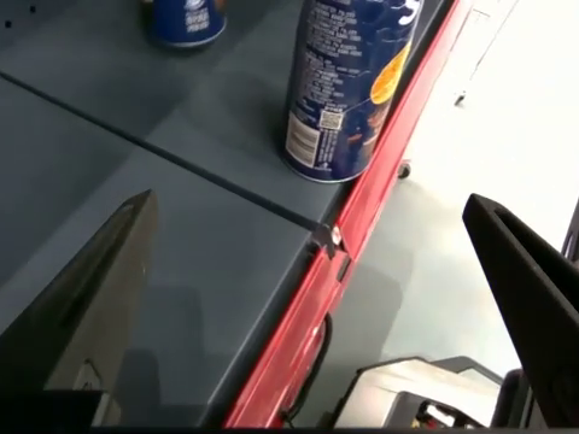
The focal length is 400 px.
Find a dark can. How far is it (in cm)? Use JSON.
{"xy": [355, 31], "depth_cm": 18.4}
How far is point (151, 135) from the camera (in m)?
0.286
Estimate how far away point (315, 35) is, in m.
0.194
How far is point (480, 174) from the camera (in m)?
1.564
